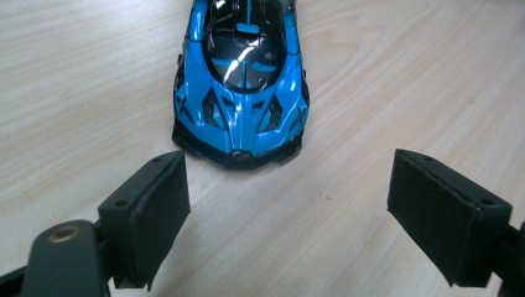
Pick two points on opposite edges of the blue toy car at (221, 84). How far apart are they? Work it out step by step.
Physical size: about 6.6 cm
Opposite edges: (175, 84), (306, 84)
Size in pixels = 306 - 175 = 131 px
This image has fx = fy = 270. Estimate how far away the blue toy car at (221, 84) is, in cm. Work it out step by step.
Depth = focal length * physical size / size in pixels = 270 * 6.6 / 131 = 13.6 cm
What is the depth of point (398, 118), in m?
0.177
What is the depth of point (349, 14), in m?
0.218
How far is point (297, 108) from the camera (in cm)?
13.4
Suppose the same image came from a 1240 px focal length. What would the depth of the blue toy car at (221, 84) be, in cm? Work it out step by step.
Depth = focal length * physical size / size in pixels = 1240 * 6.6 / 131 = 62.5 cm
